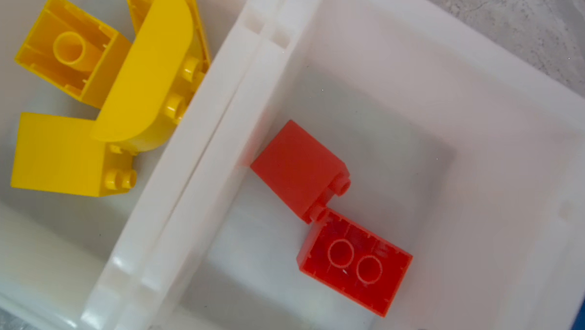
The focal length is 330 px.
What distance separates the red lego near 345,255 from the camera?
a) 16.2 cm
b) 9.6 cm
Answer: a) 16.2 cm
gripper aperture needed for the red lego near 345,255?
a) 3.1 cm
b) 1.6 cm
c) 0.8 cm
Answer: a) 3.1 cm
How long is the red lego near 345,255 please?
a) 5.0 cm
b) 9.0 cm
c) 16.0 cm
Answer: a) 5.0 cm
